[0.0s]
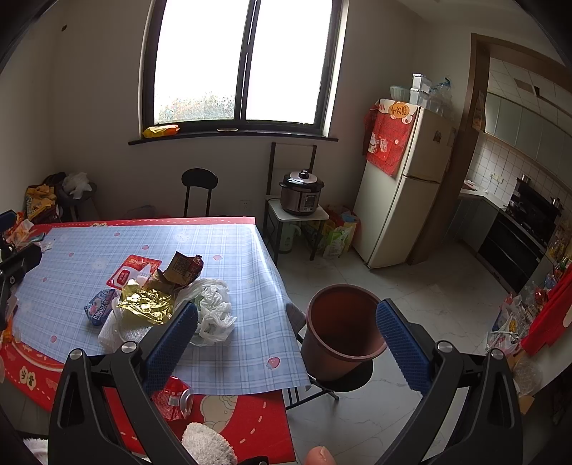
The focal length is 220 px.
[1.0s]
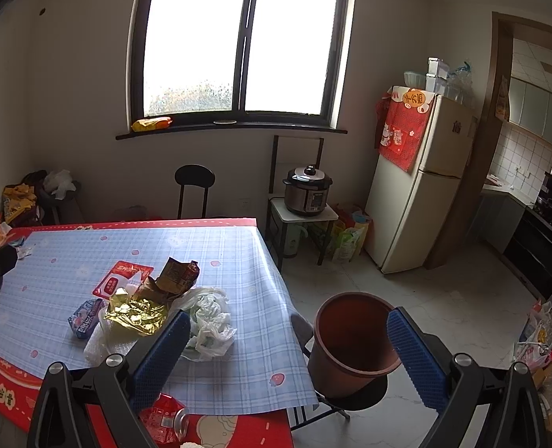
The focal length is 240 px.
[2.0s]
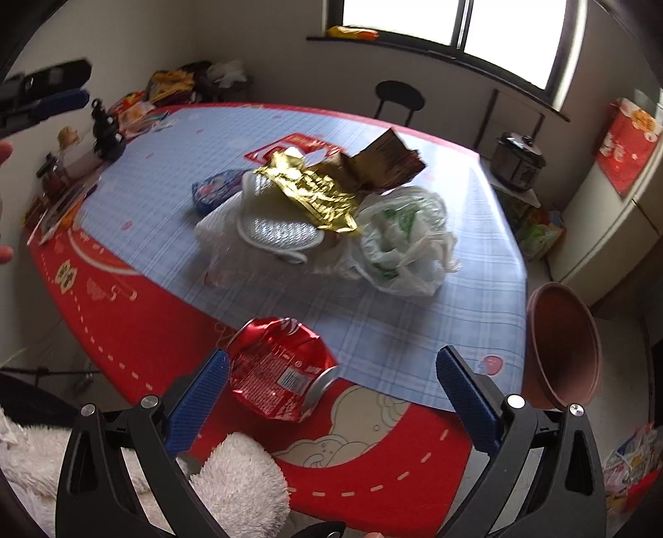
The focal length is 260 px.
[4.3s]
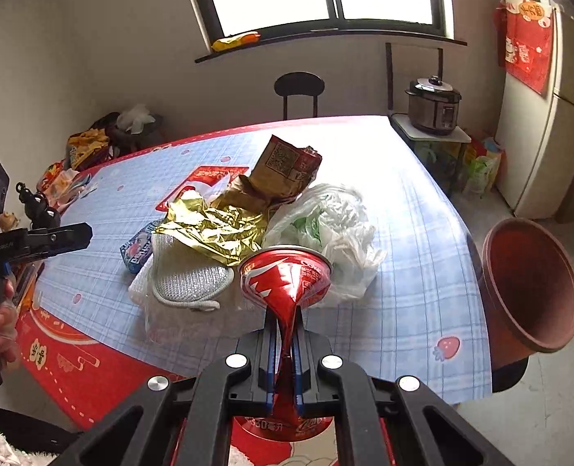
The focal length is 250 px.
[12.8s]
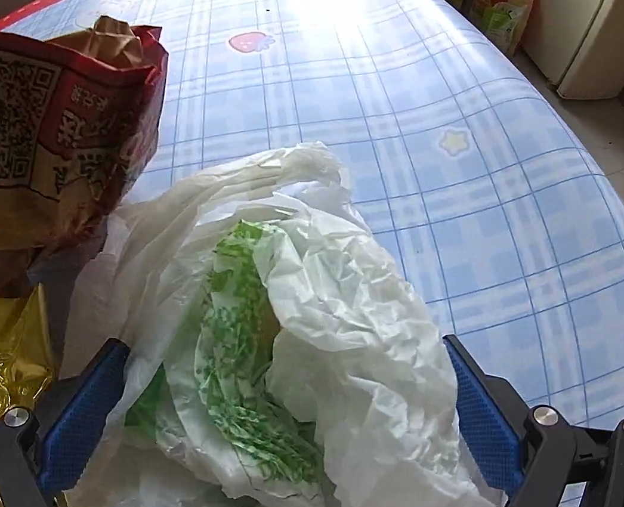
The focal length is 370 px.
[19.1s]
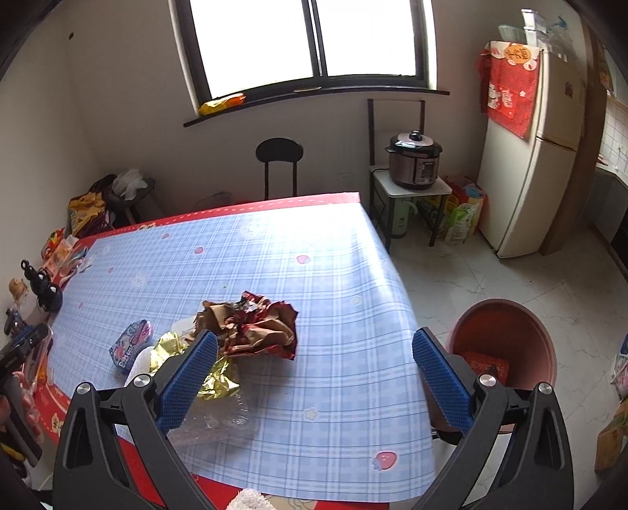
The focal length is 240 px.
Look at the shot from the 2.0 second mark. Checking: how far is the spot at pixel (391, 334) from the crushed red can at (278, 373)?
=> about 0.4 feet
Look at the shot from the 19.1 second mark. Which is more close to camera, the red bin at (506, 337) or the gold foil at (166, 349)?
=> the gold foil
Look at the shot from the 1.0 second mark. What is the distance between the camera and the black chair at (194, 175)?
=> about 4.0 feet
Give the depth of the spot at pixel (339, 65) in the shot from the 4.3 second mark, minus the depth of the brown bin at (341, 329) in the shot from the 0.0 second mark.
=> 1.5 feet
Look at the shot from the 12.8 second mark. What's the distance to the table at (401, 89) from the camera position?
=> about 0.6 feet
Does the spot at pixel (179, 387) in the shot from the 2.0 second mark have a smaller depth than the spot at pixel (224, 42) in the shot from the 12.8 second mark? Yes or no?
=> yes
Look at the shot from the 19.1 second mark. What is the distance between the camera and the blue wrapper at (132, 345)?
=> about 1.1 feet
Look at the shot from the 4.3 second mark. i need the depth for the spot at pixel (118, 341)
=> about 1.0 feet
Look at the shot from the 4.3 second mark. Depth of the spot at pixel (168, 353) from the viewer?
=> about 0.9 feet
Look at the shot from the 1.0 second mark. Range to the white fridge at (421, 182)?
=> about 4.3 feet
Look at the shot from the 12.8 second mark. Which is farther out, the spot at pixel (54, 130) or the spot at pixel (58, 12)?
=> the spot at pixel (58, 12)
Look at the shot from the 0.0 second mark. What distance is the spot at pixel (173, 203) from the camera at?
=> about 5.0 feet
